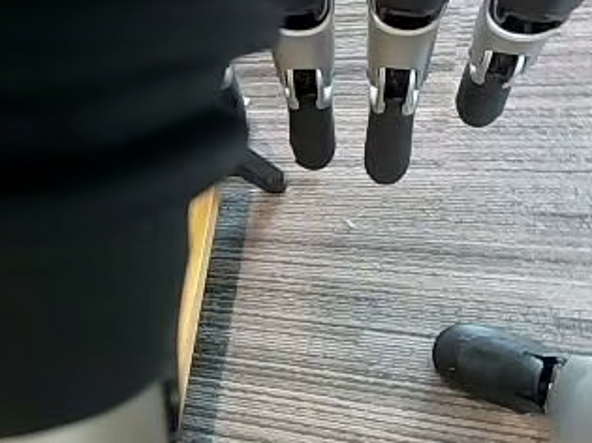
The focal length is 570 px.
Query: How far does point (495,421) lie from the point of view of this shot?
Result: The depth is 50.4cm.
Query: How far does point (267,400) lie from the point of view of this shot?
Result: The depth is 59.2cm.
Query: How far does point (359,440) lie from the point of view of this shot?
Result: The depth is 54.9cm.
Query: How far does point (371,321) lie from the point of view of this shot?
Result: The depth is 56.4cm.
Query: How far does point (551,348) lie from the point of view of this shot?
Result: The depth is 49.5cm.
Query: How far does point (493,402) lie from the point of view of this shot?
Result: The depth is 50.2cm.
